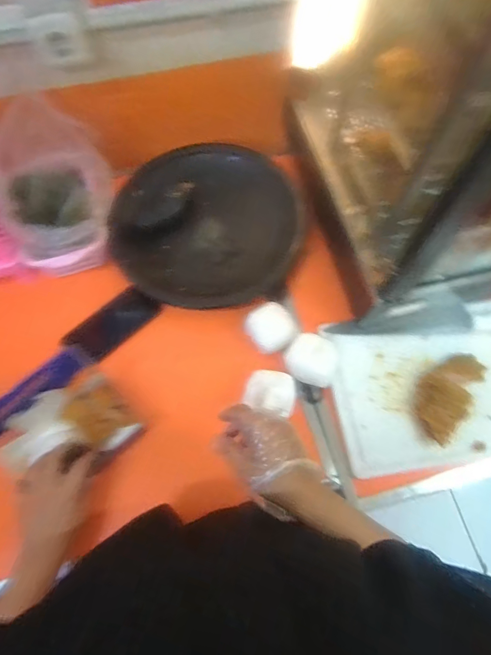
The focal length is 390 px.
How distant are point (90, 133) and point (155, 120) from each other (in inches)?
5.36

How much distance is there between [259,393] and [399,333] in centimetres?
25.6

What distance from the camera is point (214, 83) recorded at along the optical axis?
775mm

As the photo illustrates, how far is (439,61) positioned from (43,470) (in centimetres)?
64.5

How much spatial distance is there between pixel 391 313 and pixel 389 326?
0.023 m

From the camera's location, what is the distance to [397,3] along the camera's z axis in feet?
1.272

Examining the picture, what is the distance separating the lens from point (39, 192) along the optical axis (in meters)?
0.659

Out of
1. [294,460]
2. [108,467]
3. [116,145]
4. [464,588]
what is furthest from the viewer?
[116,145]

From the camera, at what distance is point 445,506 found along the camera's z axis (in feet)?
4.158

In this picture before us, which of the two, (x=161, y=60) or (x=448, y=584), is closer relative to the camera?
(x=448, y=584)

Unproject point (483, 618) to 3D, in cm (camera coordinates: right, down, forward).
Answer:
(17.3, 21.1, 28.9)

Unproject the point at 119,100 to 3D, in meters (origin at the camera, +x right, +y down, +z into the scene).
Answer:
(-0.235, -0.424, 0.708)

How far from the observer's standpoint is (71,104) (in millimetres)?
654

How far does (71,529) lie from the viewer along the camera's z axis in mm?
503

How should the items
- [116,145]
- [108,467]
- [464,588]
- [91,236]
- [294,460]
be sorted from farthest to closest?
[116,145]
[91,236]
[108,467]
[294,460]
[464,588]

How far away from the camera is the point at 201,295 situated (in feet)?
2.151

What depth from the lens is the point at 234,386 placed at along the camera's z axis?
64.0 centimetres

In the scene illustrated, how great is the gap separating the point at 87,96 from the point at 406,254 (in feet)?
1.984

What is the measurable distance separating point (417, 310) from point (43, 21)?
2.371 feet

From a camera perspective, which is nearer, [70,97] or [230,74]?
[70,97]

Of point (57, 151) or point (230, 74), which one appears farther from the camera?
point (230, 74)

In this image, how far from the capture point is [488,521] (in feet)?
3.999

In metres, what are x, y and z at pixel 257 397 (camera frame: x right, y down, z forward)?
(0.018, 0.101, 0.569)
